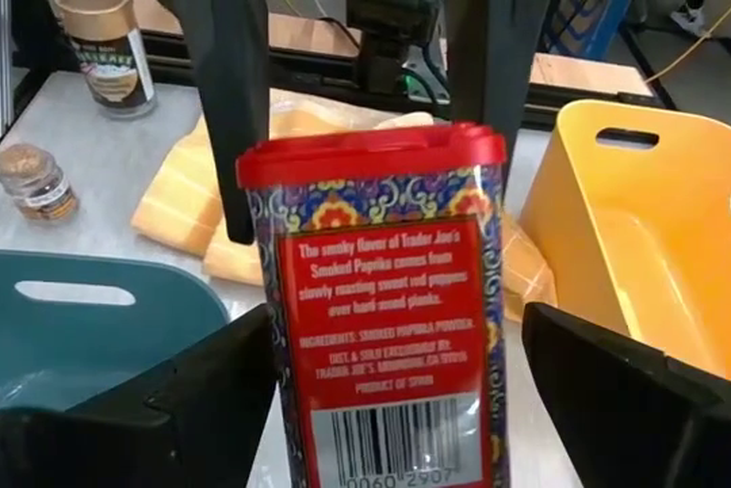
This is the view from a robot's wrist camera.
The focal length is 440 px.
**Checking: how far is the glossy teal plastic bin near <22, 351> from my camera right now, in cm?**
Somewhere near 27.4cm.

**Checking: how far is the spice jar near <27, 171> from my camera right now, in cm?**
Somewhere near 32.0cm.

**What left/right and up/down correction puts the glossy teal plastic bin dead ahead of the jaws, in cm?**
That's 22.8cm left and 10.4cm down.

